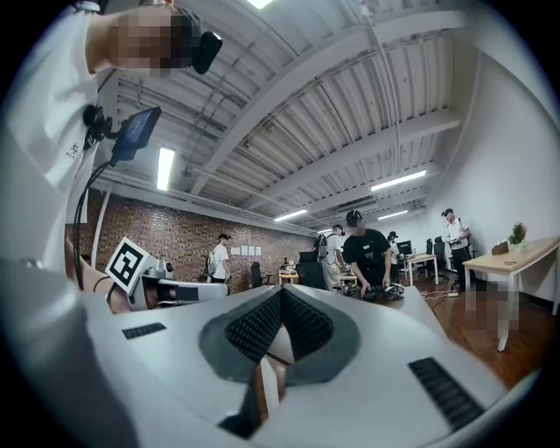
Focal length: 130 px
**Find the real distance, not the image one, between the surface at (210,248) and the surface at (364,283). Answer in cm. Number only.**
350.6

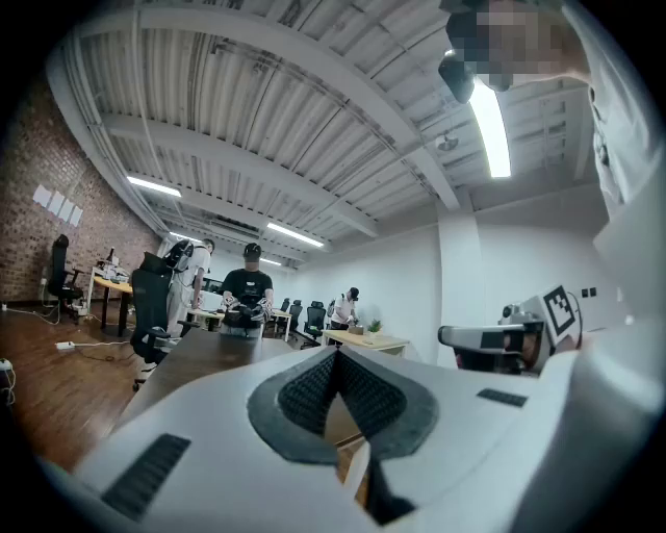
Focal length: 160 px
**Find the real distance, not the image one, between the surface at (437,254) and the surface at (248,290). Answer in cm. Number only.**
252.2

